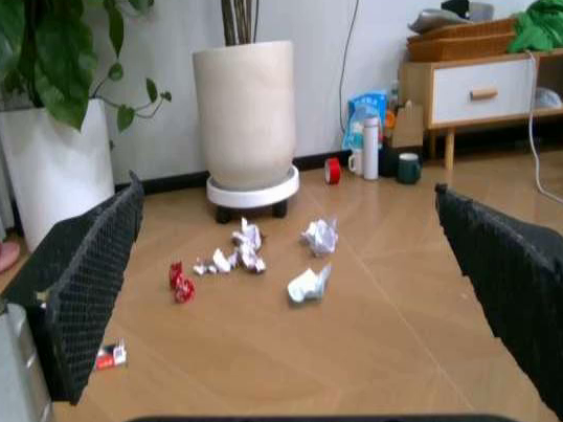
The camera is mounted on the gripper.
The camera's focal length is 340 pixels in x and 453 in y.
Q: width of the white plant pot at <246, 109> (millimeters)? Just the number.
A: 354
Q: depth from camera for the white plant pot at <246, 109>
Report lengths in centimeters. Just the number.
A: 119.6
